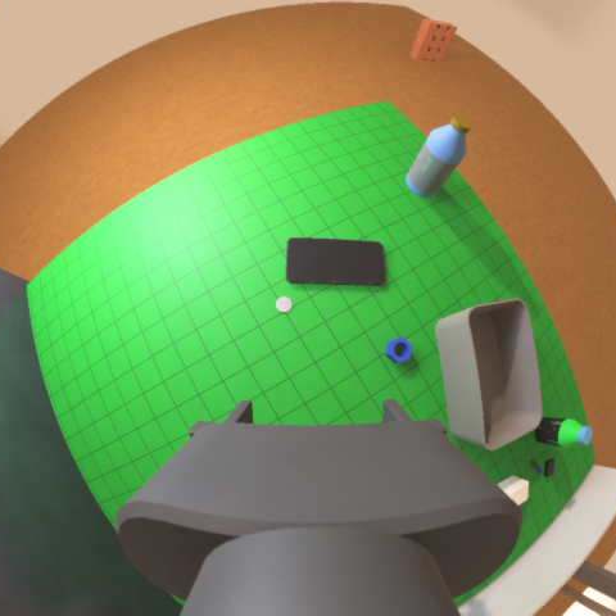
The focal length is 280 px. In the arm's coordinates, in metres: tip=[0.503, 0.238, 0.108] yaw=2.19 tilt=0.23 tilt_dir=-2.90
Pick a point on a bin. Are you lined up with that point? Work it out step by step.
Bin: at (497, 374)
Where the gripper would land: (304, 392)
Offset right in the image ≈ 0.318 m
Offset up in the image ≈ 0.005 m
Image right, in the arm's axes = (cos(yaw), sin(yaw)) = (cos(2.19), sin(2.19)) = (-0.580, 0.814)
Image up, in the arm's axes = (-sin(yaw), cos(yaw)) = (-0.814, -0.580)
Move = offset right × image right + offset up × image up = 0.318 × (-0.580, 0.814) + 0.005 × (-0.814, -0.580) = (-0.189, 0.256) m
Target = tip + move = (0.503, 0.238) + (-0.189, 0.256) = (0.314, 0.494) m
Length of the move = √((-0.189)² + 0.256²) = 0.318 m
Lined up (within 0.02 m)? 0.318 ≥ 0.02, so no
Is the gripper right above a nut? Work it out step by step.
Nut: at (404, 347)
Where the gripper would land: (304, 392)
Offset right in the image ≈ 0.141 m
Offset up in the image ≈ 0.058 m
Image right, in the arm's axes = (cos(yaw), sin(yaw)) = (cos(2.19), sin(2.19)) = (-0.580, 0.814)
Image up, in the arm's axes = (-sin(yaw), cos(yaw)) = (-0.814, -0.580)
Move = offset right × image right + offset up × image up = 0.141 × (-0.580, 0.814) + 0.058 × (-0.814, -0.580) = (-0.129, 0.081) m
Target = tip + move = (0.503, 0.238) + (-0.129, 0.081) = (0.374, 0.319) m
Length of the move = √((-0.129)² + 0.081²) = 0.152 m
Lined up (within 0.02 m)? 0.152 ≥ 0.02, so no
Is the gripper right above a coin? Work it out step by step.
Coin: at (284, 304)
Where the gripper would land: (304, 392)
Offset right in the image ≈ -0.029 m
Offset up in the image ≈ 0.120 m
Image right, in the arm's axes = (cos(yaw), sin(yaw)) = (cos(2.19), sin(2.19)) = (-0.580, 0.814)
Image up, in the arm's axes = (-sin(yaw), cos(yaw)) = (-0.814, -0.580)
Move = offset right × image right + offset up × image up = -0.029 × (-0.580, 0.814) + 0.120 × (-0.814, -0.580) = (-0.081, -0.093) m
Target = tip + move = (0.503, 0.238) + (-0.081, -0.093) = (0.422, 0.145) m
Length of the move = √((-0.081)² + (-0.093)²) = 0.123 m
Lined up (within 0.02 m)? 0.123 ≥ 0.02, so no
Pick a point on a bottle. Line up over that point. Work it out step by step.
Bottle: at (439, 157)
Where the gripper would land: (304, 392)
Offset right in the image ≈ 0.198 m
Offset up in the image ≈ 0.329 m
Image right, in the arm's axes = (cos(yaw), sin(yaw)) = (cos(2.19), sin(2.19)) = (-0.580, 0.814)
Image up, in the arm's axes = (-sin(yaw), cos(yaw)) = (-0.814, -0.580)
Move = offset right × image right + offset up × image up = 0.198 × (-0.580, 0.814) + 0.329 × (-0.814, -0.580) = (-0.383, -0.030) m
Target = tip + move = (0.503, 0.238) + (-0.383, -0.030) = (0.120, 0.208) m
Length of the move = √((-0.383)² + (-0.030)²) = 0.384 m
Lined up before moving (within 0.02 m)? 0.384 ≥ 0.02, so no
